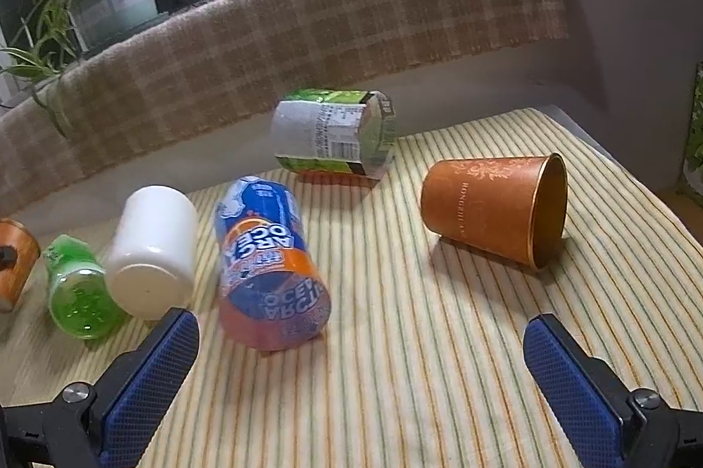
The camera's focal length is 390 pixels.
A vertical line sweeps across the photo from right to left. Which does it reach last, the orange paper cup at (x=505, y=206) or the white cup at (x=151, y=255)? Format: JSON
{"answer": "the white cup"}
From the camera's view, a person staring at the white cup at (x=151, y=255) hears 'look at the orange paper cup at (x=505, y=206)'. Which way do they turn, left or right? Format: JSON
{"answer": "right"}
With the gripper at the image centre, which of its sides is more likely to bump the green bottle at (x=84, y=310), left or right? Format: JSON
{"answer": "left"}
